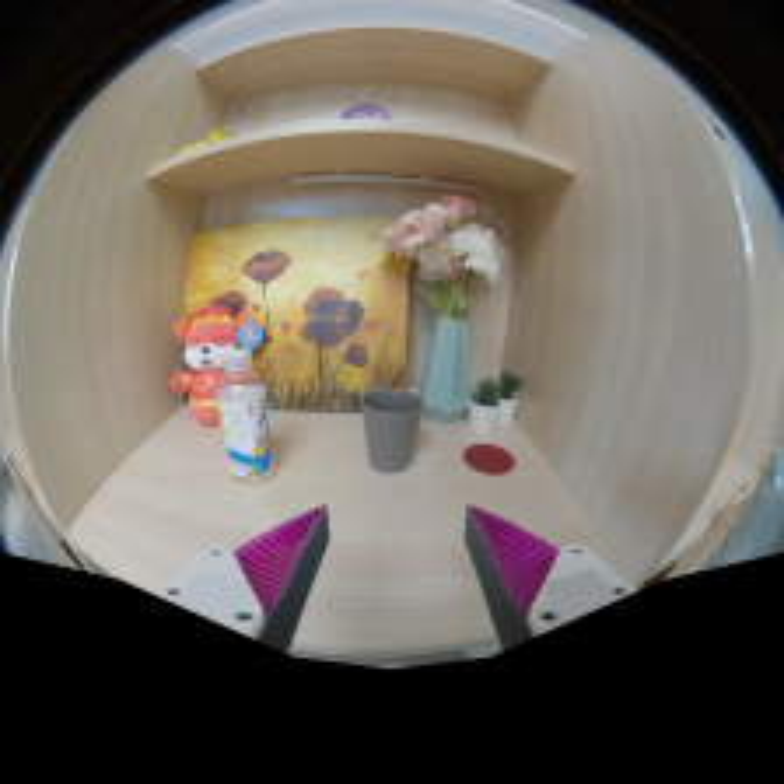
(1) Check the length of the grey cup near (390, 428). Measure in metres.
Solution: 0.121 m.
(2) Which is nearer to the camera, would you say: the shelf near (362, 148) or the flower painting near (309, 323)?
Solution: The shelf.
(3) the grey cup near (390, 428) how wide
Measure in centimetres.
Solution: 7.1 cm.
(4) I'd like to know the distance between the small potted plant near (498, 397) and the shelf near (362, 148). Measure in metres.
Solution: 0.511 m.
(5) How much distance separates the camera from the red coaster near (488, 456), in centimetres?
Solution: 48.8 cm.
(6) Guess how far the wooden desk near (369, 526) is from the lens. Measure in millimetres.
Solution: 337 mm.
